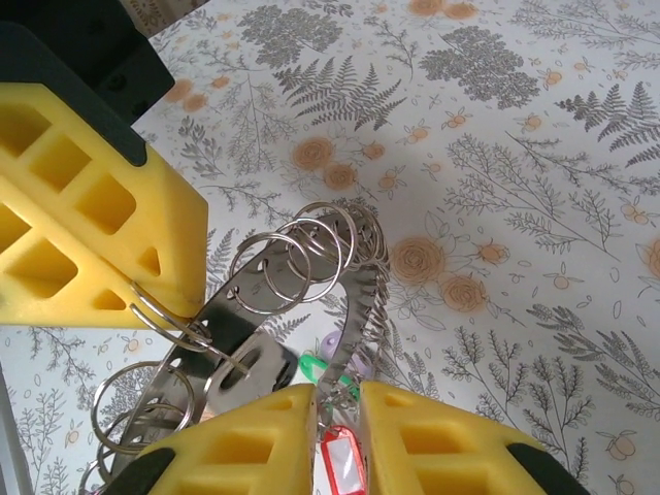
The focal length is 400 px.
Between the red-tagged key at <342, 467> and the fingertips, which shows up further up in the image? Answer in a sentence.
In the image, the fingertips appear further up.
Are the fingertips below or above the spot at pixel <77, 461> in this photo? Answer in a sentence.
In the photo, the fingertips are above the spot at pixel <77, 461>.
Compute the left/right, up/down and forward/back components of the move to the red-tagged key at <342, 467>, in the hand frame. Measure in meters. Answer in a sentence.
0.005 m to the right, 0.147 m down and 0.090 m forward to get there.
